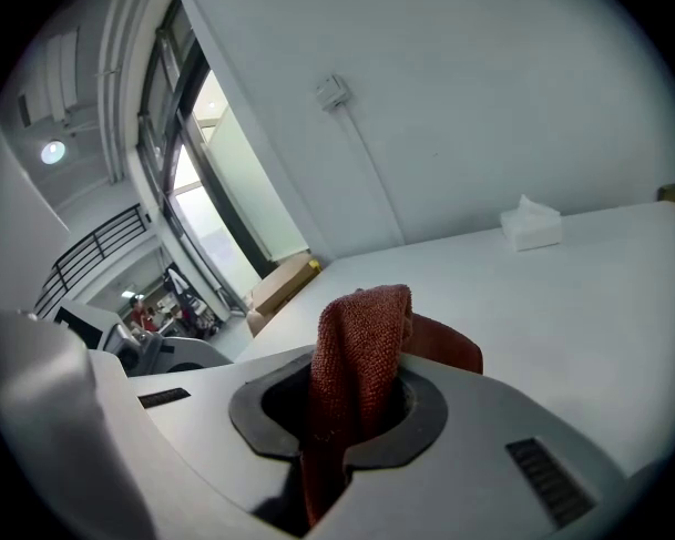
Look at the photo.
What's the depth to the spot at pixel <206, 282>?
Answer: Around 298.5 centimetres
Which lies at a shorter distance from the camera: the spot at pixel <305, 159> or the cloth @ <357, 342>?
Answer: The cloth @ <357, 342>
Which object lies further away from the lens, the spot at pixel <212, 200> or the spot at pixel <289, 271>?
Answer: The spot at pixel <212, 200>
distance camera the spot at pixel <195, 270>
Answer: Around 286.8 centimetres
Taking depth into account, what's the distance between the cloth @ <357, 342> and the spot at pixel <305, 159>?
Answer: Around 59.7 centimetres
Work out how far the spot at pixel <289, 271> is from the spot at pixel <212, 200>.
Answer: Around 131.3 centimetres
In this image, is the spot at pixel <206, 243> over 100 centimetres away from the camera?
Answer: Yes
